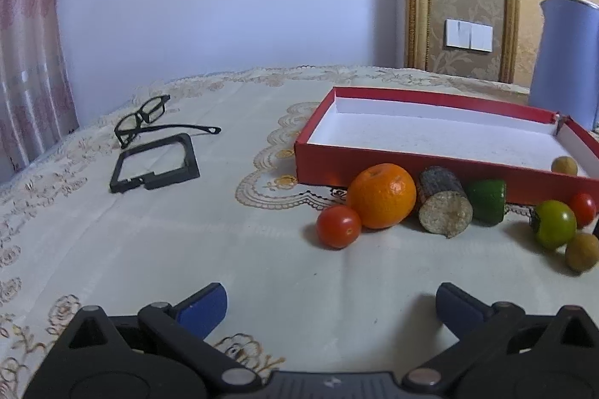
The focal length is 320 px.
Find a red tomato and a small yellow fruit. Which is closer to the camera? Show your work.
Red tomato: at (339, 225), depth ≈ 18.0 cm
Small yellow fruit: at (583, 249), depth ≈ 15.0 cm
Compare the depths: 15.0 < 18.0
Closer to the camera: small yellow fruit
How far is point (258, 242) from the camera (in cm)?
19.2
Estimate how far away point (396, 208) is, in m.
0.186
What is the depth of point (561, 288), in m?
0.150
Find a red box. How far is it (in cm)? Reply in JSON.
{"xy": [361, 128], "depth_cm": 34.3}
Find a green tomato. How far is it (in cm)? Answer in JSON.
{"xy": [552, 219], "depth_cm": 16.9}
